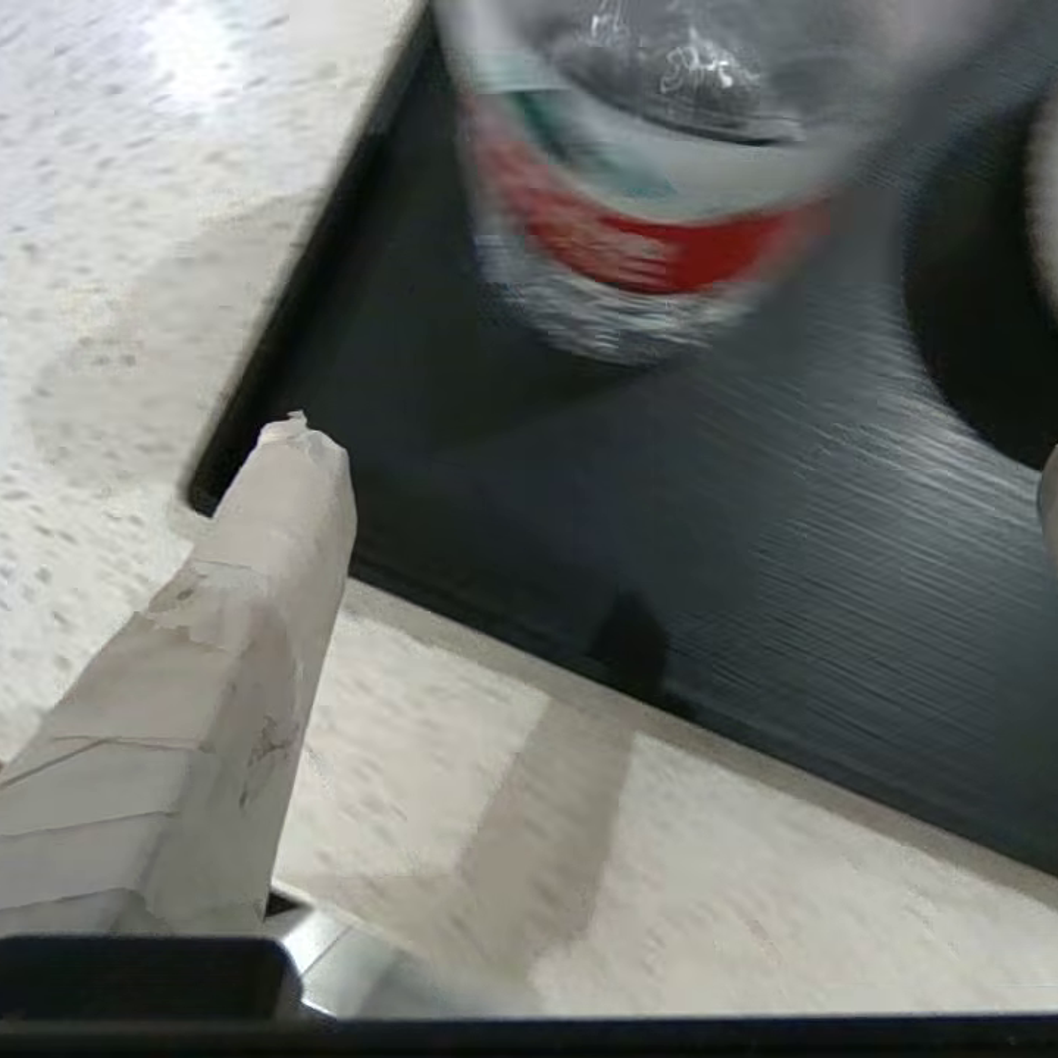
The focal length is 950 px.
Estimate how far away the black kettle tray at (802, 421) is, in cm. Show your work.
True span ≈ 16.2 cm
Opposite edges: (679, 714), (950, 71)
Apparent span = √((950 − 679)² + (714 − 71)²) = 698 px
Depth = focal length × true span / apparent span = 950 × 16.2 / 698 = 22.0 cm
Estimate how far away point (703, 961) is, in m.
0.206
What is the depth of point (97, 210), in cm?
21.0
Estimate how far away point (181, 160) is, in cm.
21.2
